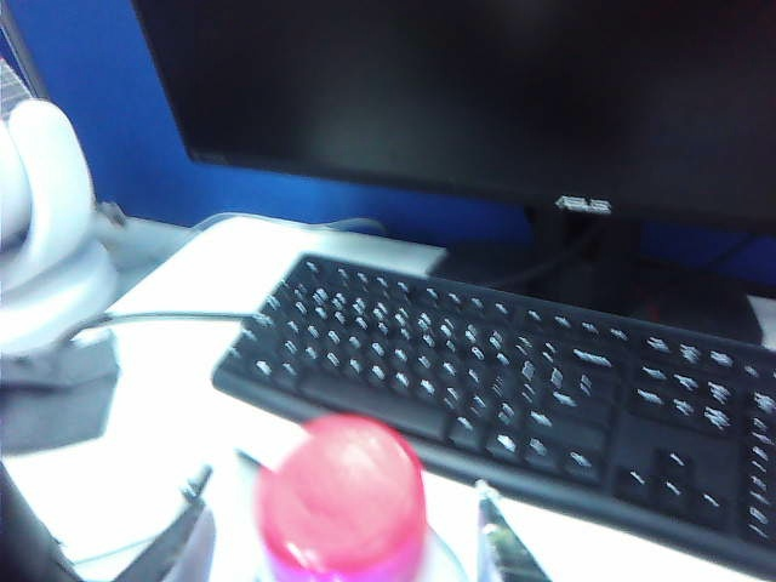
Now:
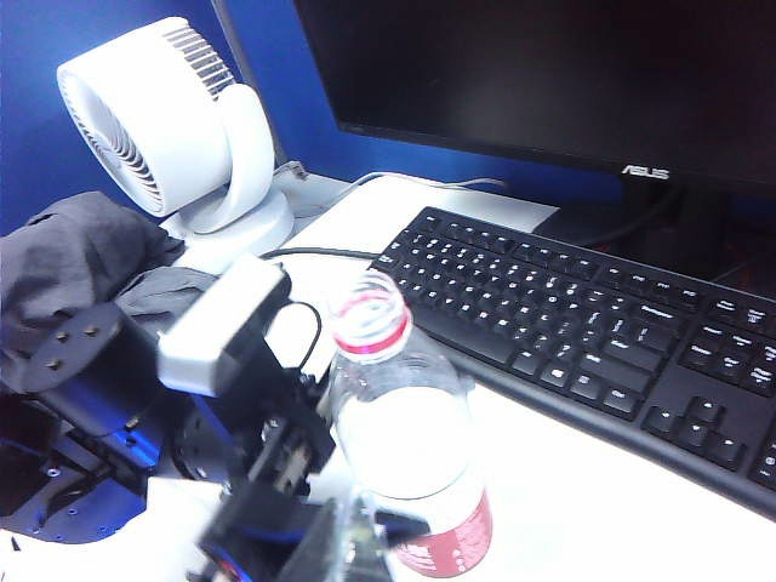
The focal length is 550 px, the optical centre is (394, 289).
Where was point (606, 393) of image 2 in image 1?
[563, 457]
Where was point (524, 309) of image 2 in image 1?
[447, 365]
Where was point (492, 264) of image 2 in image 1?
[397, 315]
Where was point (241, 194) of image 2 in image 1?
[46, 244]
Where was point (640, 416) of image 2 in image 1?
[608, 480]
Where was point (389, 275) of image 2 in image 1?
[270, 337]
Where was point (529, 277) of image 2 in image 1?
[443, 326]
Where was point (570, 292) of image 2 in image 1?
[493, 341]
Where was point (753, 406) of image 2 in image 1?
[717, 451]
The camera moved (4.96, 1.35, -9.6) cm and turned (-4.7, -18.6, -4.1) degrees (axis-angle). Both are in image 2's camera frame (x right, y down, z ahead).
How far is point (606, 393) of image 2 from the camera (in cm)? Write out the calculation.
Same point in image 1: (563, 457)
Lens distortion: small
With the camera's turn undone = (563, 457) rotated by (4.7, 18.6, 4.1) degrees = (767, 453)
Parallax in x = 767 - 606 = 161 px
Pixels from centre = 767 - 394 = 373 px
Depth = (focal length × move right - pixels from centre × move ahead) / parallax = (550 × 4.96 - 373 × (-9.6)) / 161 = (2728 - (-3580.8)) / 161 = 6308.8 / 161 = 39.2 cm
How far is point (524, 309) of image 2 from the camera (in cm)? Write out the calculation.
Same point in image 1: (447, 365)
Lens distortion: small
With the camera's turn undone = (447, 365) rotated by (4.7, 18.6, 4.1) degrees = (634, 334)
Parallax in x = 634 - 524 = 110 px
Pixels from centre = 634 - 394 = 240 px
Depth = (focal length × move right - pixels from centre × move ahead) / parallax = (550 × 4.96 - 240 × (-9.6)) / 110 = (2728 - (-2304)) / 110 = 5032 / 110 = 45.7 cm
